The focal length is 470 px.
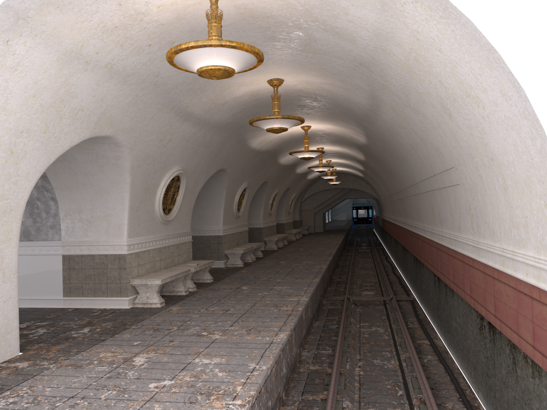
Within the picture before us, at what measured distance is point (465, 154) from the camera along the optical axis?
218 inches

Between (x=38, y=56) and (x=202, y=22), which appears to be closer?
(x=38, y=56)

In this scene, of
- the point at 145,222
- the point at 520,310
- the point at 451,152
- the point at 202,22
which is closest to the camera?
the point at 520,310

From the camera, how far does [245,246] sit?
15.6 metres

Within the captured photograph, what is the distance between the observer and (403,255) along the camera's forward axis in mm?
17836

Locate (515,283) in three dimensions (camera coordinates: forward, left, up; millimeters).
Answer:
(4561, -2327, -754)

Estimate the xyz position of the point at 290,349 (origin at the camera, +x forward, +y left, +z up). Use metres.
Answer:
(6.51, -0.23, -1.99)

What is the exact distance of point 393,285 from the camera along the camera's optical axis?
16321 mm

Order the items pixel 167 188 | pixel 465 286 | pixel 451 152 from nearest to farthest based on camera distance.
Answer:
pixel 451 152
pixel 465 286
pixel 167 188

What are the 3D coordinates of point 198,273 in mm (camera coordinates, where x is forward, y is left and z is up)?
(11436, 1812, -1644)

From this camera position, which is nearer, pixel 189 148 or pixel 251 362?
pixel 251 362

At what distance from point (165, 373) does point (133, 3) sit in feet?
12.7

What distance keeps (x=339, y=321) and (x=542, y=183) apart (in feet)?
26.2

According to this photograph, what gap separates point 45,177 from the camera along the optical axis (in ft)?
27.6

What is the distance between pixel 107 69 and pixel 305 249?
14900 mm

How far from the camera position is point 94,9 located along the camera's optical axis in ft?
15.6

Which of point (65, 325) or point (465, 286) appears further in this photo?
point (65, 325)

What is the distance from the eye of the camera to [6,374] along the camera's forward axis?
16.6 feet

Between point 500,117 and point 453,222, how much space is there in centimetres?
368

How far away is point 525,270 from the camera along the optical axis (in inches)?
166

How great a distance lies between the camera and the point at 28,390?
4583 millimetres

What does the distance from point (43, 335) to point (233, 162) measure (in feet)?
24.7

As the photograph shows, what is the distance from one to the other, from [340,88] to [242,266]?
295 inches
